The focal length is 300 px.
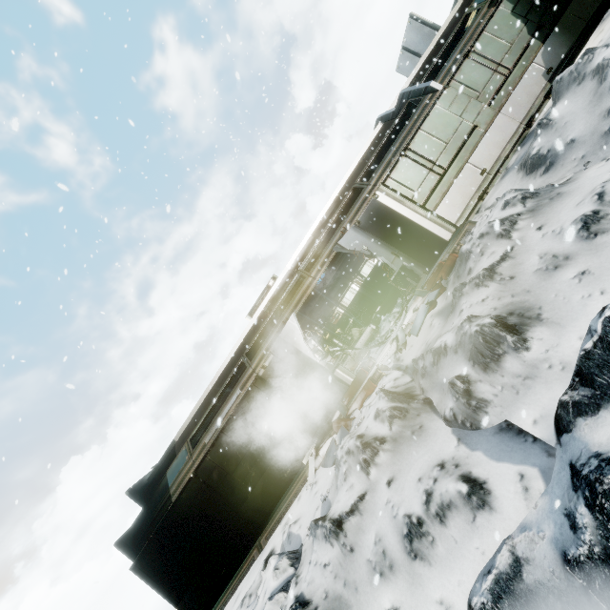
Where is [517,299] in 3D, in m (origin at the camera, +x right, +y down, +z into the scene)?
(3.28, -0.08, 4.71)

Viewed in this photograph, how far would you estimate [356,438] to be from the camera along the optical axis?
5.46 metres

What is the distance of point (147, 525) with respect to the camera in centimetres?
1018

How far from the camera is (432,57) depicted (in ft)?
39.7

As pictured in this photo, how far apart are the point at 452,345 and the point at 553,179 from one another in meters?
4.54

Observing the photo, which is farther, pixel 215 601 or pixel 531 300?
pixel 215 601

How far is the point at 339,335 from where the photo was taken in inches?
638

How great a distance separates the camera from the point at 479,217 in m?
8.59

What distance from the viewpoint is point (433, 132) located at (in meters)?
9.39

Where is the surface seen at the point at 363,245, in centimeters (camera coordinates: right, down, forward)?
(168, -171, 877)

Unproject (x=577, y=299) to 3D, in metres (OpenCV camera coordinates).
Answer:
(3.59, -0.07, 4.02)

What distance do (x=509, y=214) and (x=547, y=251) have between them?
4.85 feet

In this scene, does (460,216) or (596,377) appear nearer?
(596,377)

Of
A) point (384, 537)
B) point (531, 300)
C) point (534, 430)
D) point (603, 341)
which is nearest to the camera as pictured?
point (603, 341)

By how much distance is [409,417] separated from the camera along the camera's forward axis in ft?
17.2

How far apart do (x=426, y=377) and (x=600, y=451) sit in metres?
3.06

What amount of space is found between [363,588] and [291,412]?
5.44m

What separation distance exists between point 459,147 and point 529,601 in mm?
10302

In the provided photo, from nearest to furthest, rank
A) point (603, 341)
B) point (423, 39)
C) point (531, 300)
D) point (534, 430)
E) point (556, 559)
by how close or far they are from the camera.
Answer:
point (556, 559), point (603, 341), point (534, 430), point (531, 300), point (423, 39)

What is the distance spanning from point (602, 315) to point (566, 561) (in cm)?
219

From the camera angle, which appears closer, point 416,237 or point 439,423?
point 439,423

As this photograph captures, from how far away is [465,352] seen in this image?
471cm

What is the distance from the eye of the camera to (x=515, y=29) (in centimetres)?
933
